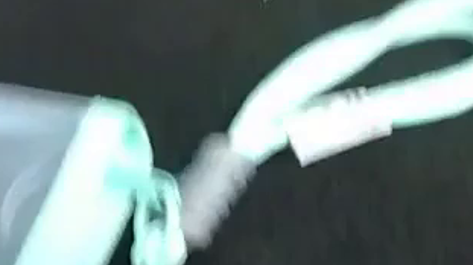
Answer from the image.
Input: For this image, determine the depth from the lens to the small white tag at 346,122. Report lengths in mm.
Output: 225 mm.
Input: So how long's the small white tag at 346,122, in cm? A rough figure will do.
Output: 3 cm.
